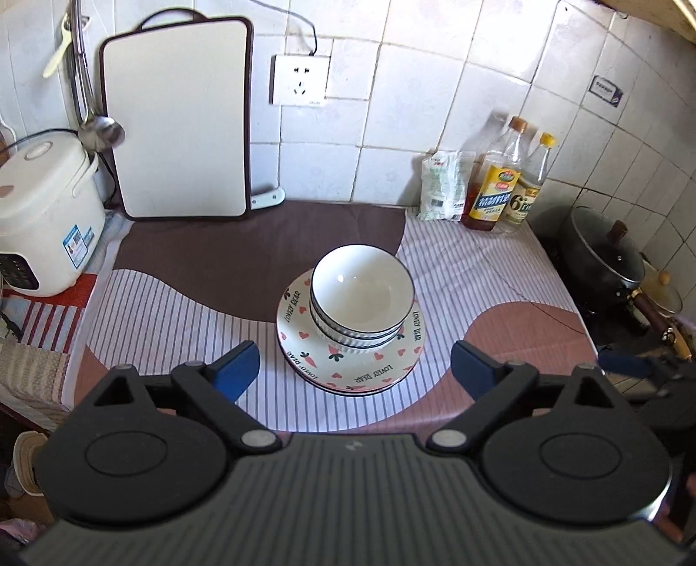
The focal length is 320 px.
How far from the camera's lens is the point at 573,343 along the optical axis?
20.33 inches

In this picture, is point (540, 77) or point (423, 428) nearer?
point (423, 428)

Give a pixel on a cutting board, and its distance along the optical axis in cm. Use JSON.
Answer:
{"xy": [179, 117], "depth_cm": 44.7}

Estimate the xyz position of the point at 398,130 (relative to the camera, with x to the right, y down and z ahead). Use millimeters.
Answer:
(89, -261, 567)

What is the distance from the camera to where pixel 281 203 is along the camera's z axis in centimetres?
63.7

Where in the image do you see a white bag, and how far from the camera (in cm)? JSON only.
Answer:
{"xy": [444, 183], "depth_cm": 62.1}

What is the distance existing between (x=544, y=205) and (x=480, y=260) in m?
0.311

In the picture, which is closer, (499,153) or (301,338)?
(301,338)

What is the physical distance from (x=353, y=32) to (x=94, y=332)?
2.072 ft

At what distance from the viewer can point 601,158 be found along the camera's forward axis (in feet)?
2.029

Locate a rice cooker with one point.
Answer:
(44, 217)

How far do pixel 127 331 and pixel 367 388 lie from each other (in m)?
0.370

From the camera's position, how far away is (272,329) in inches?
18.05

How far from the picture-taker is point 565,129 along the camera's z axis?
56.1 centimetres

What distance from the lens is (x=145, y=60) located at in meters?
0.364

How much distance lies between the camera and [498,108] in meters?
0.533

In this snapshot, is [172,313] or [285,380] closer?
[285,380]

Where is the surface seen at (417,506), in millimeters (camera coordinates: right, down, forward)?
(11, 39, 42)

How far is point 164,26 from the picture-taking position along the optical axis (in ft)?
1.096

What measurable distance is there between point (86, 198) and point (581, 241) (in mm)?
992

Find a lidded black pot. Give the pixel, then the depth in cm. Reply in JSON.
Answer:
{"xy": [605, 257], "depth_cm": 54.5}
